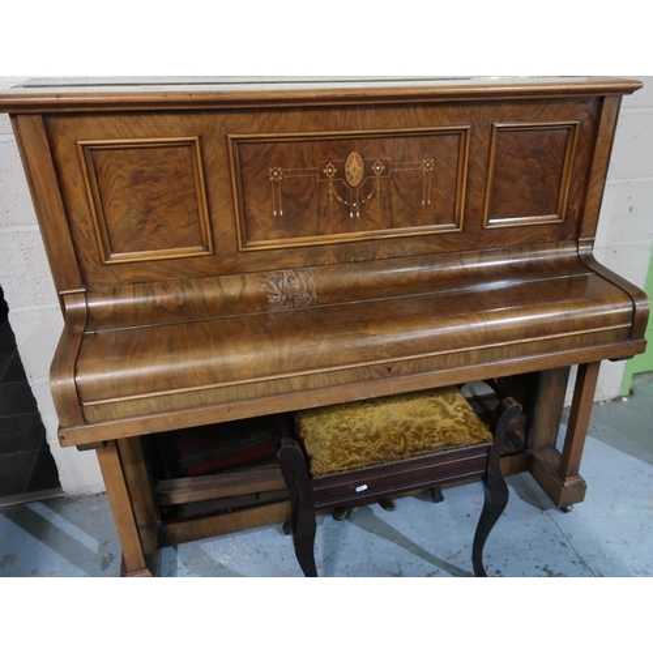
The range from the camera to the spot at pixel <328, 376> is one hundred eighty-seven centimetres.
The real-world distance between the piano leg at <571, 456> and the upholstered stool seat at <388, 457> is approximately sixty-nine centimetres.
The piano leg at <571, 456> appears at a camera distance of two hundred thirty-five centimetres.
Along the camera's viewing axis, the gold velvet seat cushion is one hundred ninety-nine centimetres out.
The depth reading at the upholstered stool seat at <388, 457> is one hundred ninety-three centimetres.
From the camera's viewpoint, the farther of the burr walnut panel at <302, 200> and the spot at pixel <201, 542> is the spot at pixel <201, 542>.
